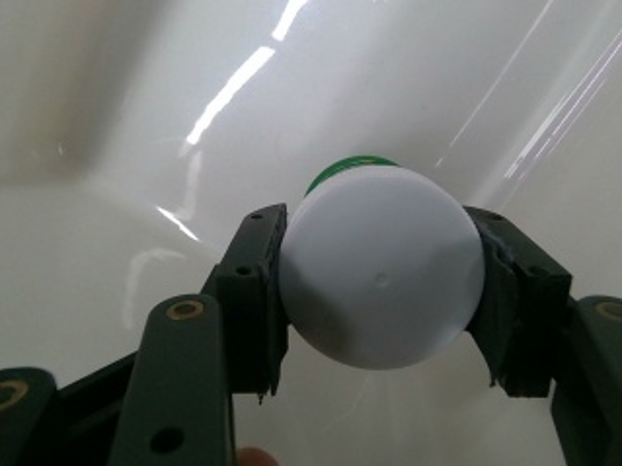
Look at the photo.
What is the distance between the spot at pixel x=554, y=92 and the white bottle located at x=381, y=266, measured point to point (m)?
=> 0.101 m
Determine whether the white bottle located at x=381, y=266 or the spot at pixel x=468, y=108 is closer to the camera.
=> The white bottle located at x=381, y=266
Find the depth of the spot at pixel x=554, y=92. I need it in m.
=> 0.139 m
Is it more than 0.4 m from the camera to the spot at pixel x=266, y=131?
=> No
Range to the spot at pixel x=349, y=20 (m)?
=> 0.139 m
